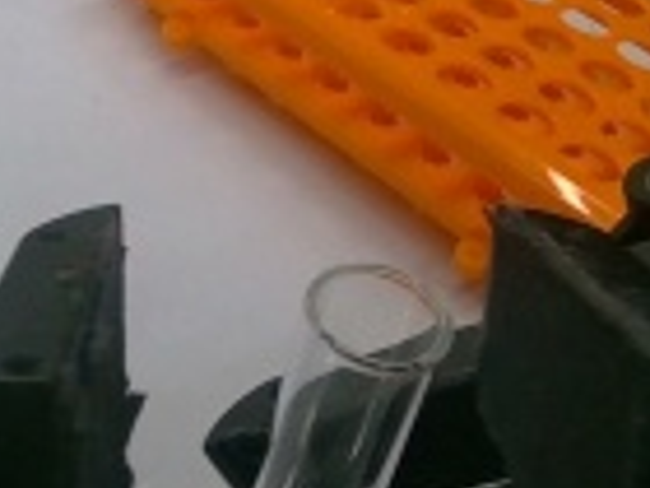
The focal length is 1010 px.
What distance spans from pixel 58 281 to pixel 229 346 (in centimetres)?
18.9

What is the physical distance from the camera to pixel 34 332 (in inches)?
3.13

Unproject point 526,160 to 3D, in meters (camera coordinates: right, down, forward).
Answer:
(0.054, -0.023, 0.285)

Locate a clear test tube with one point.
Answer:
(345, 397)

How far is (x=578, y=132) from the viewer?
0.980ft

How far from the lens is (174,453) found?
24.8 cm

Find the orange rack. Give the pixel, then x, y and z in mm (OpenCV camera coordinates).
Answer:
(475, 34), at (47, -66, 329)

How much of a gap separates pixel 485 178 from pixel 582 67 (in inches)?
1.98

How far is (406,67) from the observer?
30.6cm

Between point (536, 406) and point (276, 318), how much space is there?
0.657ft

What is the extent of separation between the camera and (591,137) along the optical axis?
0.976ft

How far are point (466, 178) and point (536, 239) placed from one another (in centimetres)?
22.0

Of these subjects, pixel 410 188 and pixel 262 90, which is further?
pixel 262 90

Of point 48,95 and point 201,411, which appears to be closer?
point 201,411

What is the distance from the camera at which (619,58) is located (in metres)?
0.333

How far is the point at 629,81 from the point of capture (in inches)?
12.86

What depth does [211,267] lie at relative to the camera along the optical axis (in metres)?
0.297

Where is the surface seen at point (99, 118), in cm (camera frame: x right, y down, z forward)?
(-7.7, -4.2, 33.6)

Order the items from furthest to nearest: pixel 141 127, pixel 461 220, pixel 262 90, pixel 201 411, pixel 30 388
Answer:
pixel 262 90
pixel 141 127
pixel 461 220
pixel 201 411
pixel 30 388
